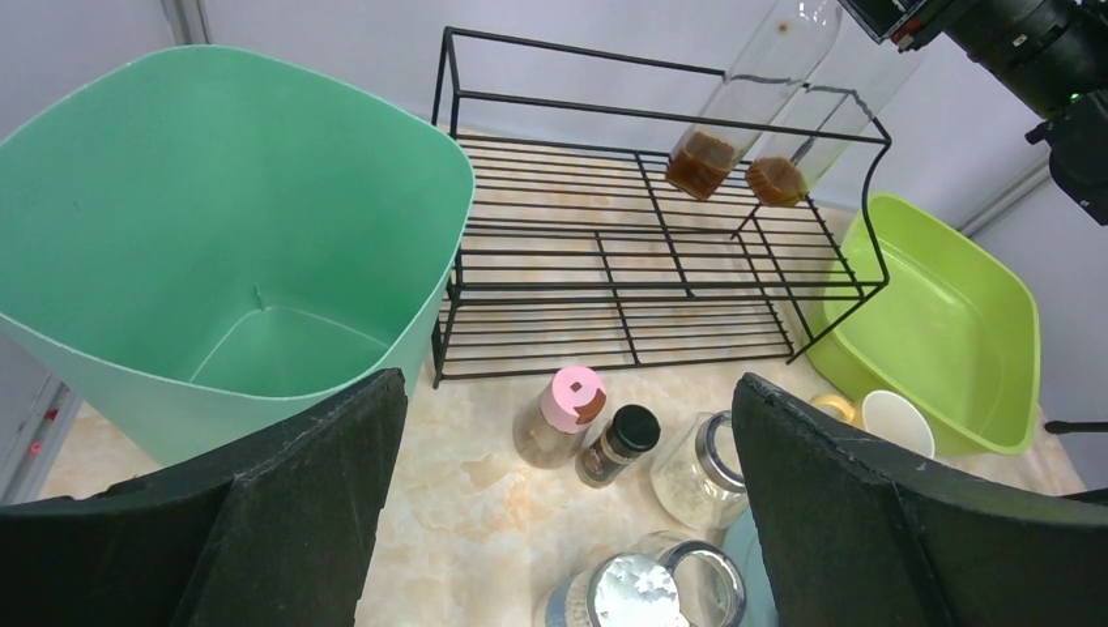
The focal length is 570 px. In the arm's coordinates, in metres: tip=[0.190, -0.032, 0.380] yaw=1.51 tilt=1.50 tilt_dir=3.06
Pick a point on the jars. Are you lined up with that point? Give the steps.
Jars: at (572, 416)
Where the gripper would land if it went straight down: (429, 604)
Gap right in the image ≈ 0.085 m
Gap up in the image ≈ 0.124 m
Image right, in the arm's axes = (cos(yaw), sin(yaw)) = (cos(1.51), sin(1.51)) = (0.061, 0.998)
Image up, in the arm's axes = (-sin(yaw), cos(yaw)) = (-0.998, 0.061)
Move = gap right * image right + gap up * image up = 0.085 * (0.061, 0.998) + 0.124 * (-0.998, 0.061) = (-0.119, 0.092) m
Goal = tip + move = (0.190, -0.032) + (-0.119, 0.092) = (0.071, 0.060) m
Length of the move = sqrt((-0.119)^2 + 0.092^2) = 0.150 m
Lined up (within 0.02 m)? 0.150 >= 0.02, so no
